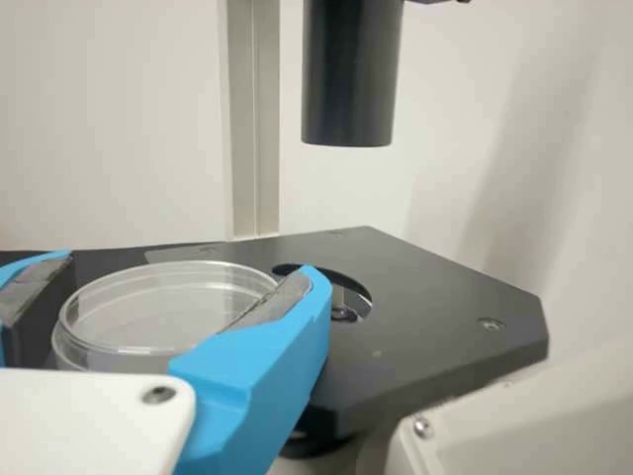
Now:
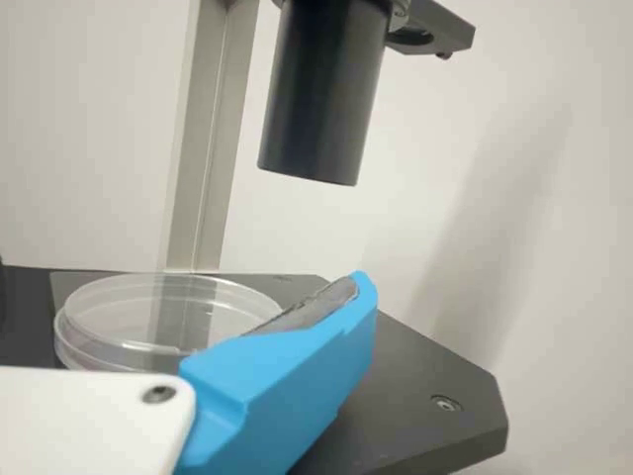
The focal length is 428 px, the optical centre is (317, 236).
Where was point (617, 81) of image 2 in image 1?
out of view
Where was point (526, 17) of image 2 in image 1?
out of view
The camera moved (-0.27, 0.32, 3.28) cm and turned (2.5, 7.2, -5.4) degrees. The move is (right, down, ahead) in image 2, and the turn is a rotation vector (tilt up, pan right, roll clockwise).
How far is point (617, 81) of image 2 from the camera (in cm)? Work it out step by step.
Same point in image 1: out of view, so can't triangulate
Estimated depth ≈ 23.0 cm
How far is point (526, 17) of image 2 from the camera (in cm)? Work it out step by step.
Same point in image 1: out of view, so can't triangulate
Estimated depth ≈ 27.2 cm
